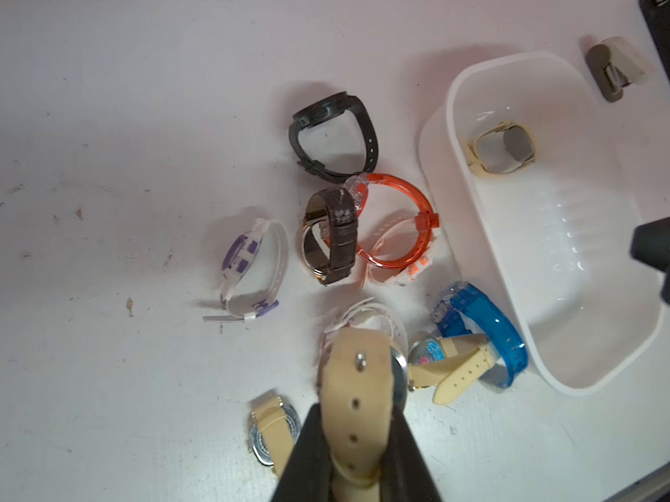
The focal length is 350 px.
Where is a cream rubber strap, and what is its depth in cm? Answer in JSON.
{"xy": [355, 392], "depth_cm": 7.1}
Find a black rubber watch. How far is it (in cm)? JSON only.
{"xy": [331, 208], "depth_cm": 20.8}
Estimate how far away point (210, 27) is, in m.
0.27
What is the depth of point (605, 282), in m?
0.35
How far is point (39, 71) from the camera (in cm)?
22.5
